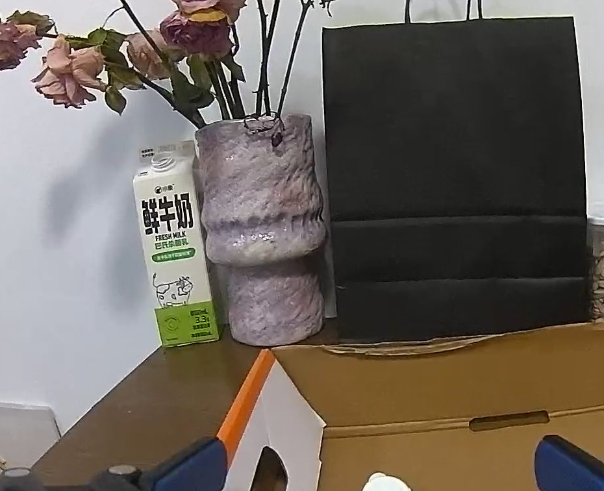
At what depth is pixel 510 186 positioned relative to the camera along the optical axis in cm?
43.4

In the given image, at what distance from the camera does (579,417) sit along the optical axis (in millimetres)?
289

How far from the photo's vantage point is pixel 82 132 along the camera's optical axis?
0.66 meters

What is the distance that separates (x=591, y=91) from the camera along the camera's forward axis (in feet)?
1.61

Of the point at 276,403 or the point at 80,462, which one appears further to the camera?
the point at 80,462

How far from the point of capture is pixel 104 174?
663 mm

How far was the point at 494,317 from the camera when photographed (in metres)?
0.45

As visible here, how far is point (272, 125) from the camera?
1.533 ft

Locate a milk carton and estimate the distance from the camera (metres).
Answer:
[176,250], 0.544 metres

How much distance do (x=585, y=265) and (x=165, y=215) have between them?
0.45 m

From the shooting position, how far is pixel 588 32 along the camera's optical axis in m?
0.48

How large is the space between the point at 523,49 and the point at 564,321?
278 millimetres

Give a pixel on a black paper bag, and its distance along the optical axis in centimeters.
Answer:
[454,172], 44.8 centimeters

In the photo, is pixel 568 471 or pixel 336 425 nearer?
pixel 568 471

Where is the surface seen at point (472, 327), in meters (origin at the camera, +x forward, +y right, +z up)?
(0.460, 0.170, -0.081)

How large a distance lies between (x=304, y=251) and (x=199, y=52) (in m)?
0.23

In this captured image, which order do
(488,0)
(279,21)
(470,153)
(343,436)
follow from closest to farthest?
(343,436) < (470,153) < (488,0) < (279,21)

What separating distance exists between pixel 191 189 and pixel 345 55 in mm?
219

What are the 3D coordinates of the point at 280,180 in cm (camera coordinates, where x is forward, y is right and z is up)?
(48.5, -2.3, 6.5)
